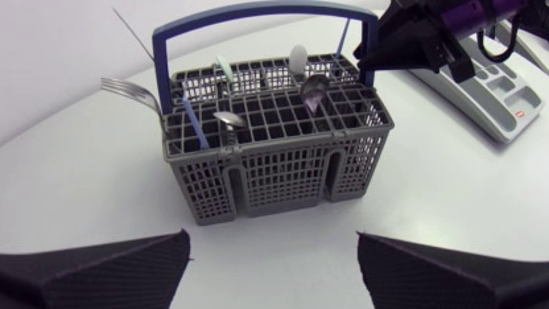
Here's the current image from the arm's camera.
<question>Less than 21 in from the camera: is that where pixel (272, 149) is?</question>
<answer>Yes</answer>
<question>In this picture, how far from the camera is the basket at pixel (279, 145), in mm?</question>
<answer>The basket at pixel (279, 145) lies at roughly 261 mm from the camera.</answer>
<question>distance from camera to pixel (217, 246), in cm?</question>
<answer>In this image, the depth of pixel (217, 246) is roughly 31.9 cm.</answer>
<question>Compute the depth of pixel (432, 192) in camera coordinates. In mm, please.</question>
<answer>The estimated depth of pixel (432, 192) from the camera is 365 mm.</answer>
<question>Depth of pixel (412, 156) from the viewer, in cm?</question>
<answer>Pixel (412, 156) appears at a camera distance of 41.0 cm.</answer>
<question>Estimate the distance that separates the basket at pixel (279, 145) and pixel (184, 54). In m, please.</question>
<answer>In the real scene, the basket at pixel (279, 145) and pixel (184, 54) are separated by 0.479 m, point to point.</answer>
